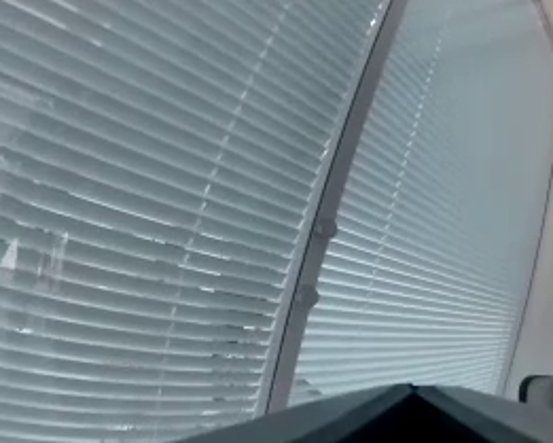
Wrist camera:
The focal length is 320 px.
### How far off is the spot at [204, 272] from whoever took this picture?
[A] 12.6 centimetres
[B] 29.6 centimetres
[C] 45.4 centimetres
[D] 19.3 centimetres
C

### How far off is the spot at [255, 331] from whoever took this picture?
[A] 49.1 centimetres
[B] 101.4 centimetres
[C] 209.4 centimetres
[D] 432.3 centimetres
A

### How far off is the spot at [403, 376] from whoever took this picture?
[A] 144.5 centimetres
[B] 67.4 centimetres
B

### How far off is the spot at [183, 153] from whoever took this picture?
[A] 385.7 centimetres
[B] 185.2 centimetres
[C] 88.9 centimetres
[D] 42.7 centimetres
D

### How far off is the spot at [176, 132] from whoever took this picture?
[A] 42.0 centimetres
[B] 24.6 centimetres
A

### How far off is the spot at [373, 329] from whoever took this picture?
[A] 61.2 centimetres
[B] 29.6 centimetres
A

